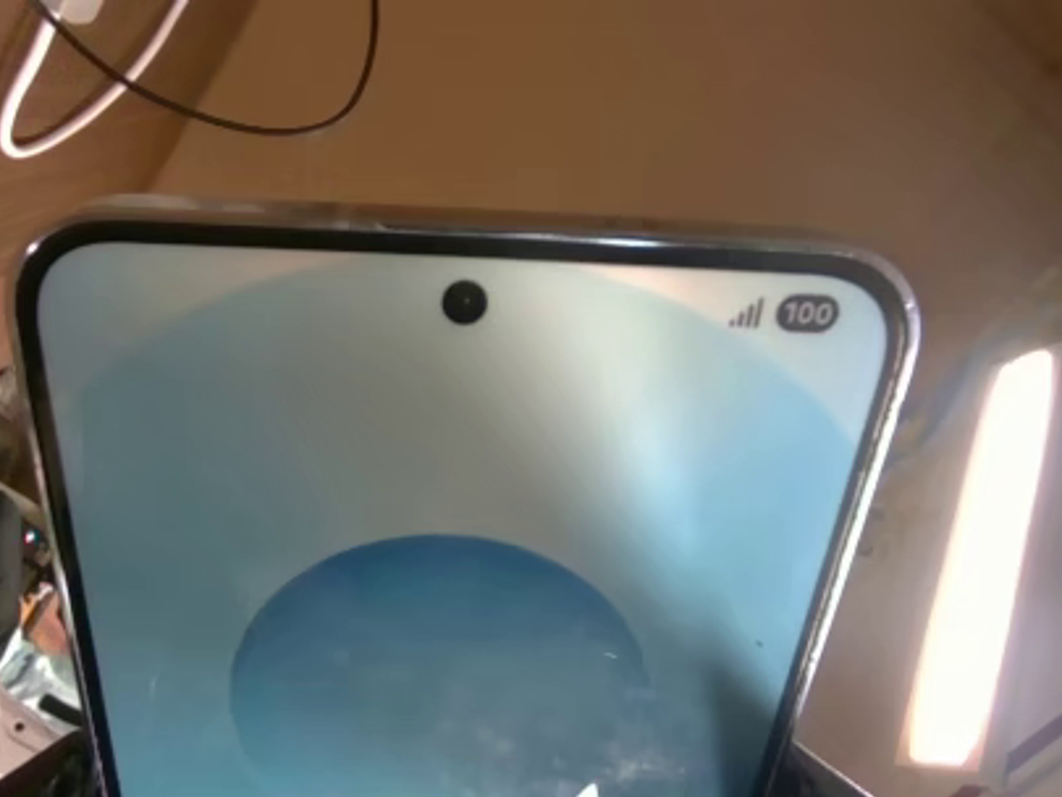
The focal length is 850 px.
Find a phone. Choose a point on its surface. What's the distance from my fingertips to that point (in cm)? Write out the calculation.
Where the fingertips would meet: at (425, 775), depth ≈ 9.5 cm
Phone: at (465, 457), depth ≈ 7.5 cm
Forward = object depth − fingertip depth = 7.5 − 9.5 = -2.0 cm
Right of the fingertips ≈ 0.4 cm
Down from the fingertips ≈ -3.5 cm
Distance = √(forward² + right² + down²) = √((-2.0)² + 0.4² + (-3.5)²) = 4.1 cm
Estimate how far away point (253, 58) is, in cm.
82.1
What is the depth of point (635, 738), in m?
0.087
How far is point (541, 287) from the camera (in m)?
0.069
